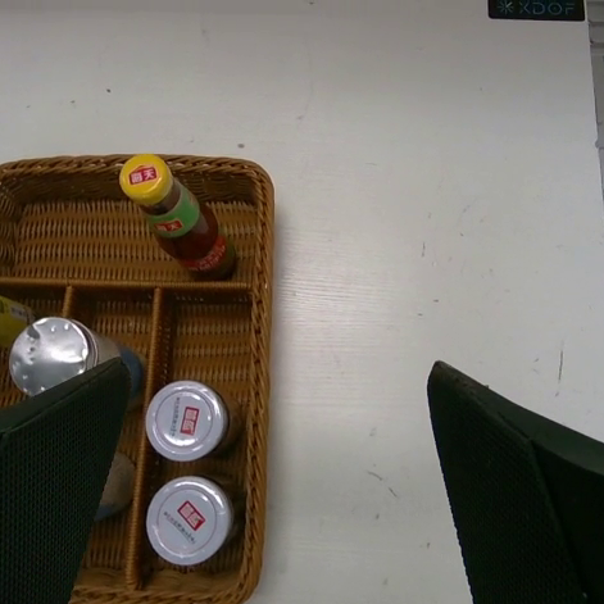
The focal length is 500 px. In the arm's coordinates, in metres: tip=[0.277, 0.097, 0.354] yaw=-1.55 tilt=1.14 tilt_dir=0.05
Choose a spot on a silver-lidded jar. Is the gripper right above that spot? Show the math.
Silver-lidded jar: at (57, 349)
Spot straight below the gripper: (311, 423)
Error right in the picture ≈ -0.171 m
Error up in the picture ≈ 0.043 m
Picture right, in the arm's axes = (cos(yaw), sin(yaw)) = (cos(-1.55), sin(-1.55)) = (0.021, -1.000)
Picture up, in the arm's axes = (-sin(yaw), cos(yaw)) = (1.000, 0.021)
Move = error right · picture right + error up · picture up = -0.171 · (0.021, -1.000) + 0.043 · (1.000, 0.021) = (0.039, 0.172) m
Goal = tip + move = (0.277, 0.097) + (0.039, 0.172) = (0.316, 0.269) m
Length of the move = √(0.039² + 0.172²) = 0.176 m
Lined up (within 0.02 m)? 0.176 ≥ 0.02, so no
